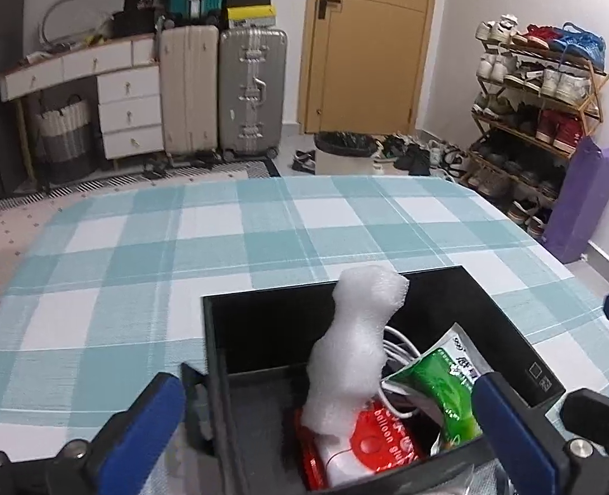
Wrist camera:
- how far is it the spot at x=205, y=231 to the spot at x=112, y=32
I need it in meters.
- 1.715 m
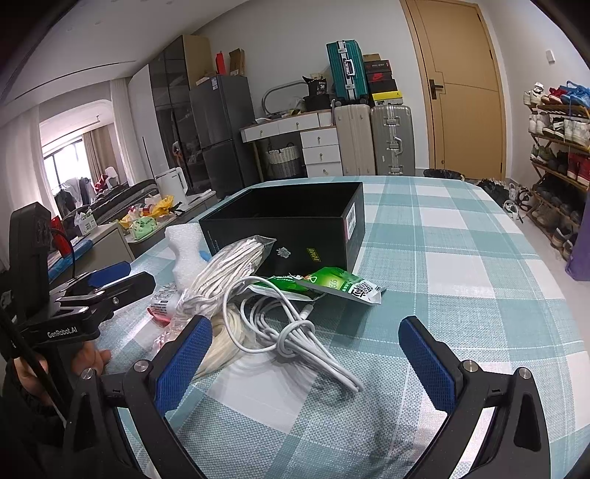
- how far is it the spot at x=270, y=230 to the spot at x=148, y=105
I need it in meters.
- 3.522 m
